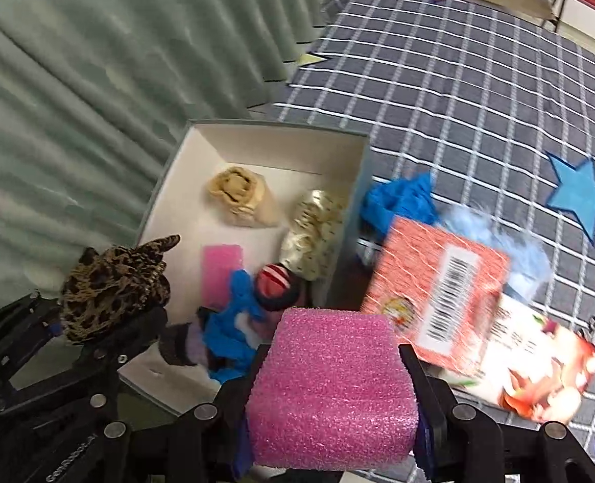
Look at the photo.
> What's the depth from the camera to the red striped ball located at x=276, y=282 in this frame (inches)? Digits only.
12.0
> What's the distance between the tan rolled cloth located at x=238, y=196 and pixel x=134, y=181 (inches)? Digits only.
25.3
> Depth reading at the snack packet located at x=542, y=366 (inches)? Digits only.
7.5
